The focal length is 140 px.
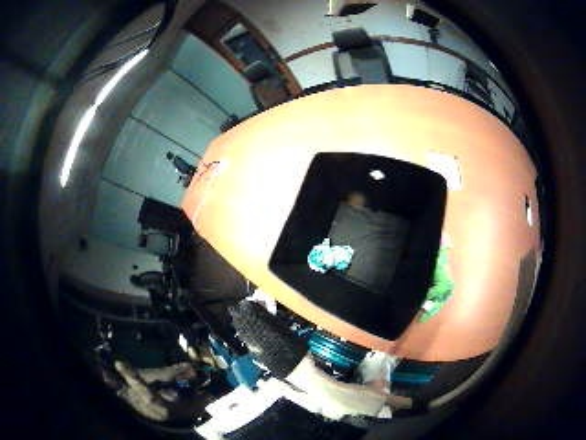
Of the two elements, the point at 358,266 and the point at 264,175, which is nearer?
the point at 358,266

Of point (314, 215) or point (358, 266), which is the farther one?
point (358, 266)

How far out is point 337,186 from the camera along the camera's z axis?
411 mm

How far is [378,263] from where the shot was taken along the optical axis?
38.7cm

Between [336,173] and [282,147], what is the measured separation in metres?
0.59

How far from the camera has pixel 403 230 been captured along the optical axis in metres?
0.37

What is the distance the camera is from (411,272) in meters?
0.21

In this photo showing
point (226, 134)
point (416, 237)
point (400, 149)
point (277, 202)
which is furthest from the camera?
point (226, 134)

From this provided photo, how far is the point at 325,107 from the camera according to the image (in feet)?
2.42

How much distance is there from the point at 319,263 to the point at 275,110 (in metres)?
1.29

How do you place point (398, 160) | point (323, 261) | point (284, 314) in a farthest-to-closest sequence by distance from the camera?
point (284, 314), point (323, 261), point (398, 160)

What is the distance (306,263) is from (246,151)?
1017 mm

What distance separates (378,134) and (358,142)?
10.6 cm

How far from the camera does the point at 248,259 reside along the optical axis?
0.68m

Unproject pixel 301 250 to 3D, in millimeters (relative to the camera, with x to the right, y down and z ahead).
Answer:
(27, 94, 370)

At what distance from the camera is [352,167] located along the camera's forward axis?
292 mm

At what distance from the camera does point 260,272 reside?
2.032 ft

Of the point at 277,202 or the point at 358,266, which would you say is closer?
the point at 358,266

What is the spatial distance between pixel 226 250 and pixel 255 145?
0.80 m

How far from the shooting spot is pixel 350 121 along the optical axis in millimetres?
606

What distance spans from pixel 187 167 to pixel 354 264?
13.666 feet

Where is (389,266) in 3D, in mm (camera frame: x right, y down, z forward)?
(312, 162, 366)

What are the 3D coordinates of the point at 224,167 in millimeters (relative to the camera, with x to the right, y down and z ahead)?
(-626, -452, 1167)
